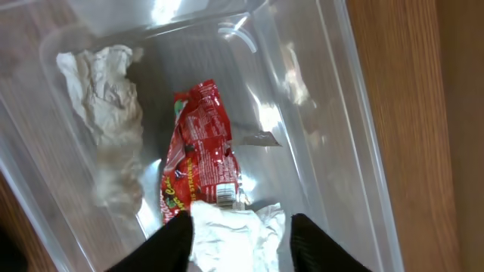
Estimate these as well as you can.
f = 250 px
In this image, the red wrapper at pixel (201, 151) sits on the gripper's left.
To center the crumpled white tissue at pixel (235, 231) on the tool axis, the gripper moves 0.005 metres left and 0.089 metres down.
The gripper's remaining advance to be level with the red wrapper at pixel (201, 151) is 0.105 metres.
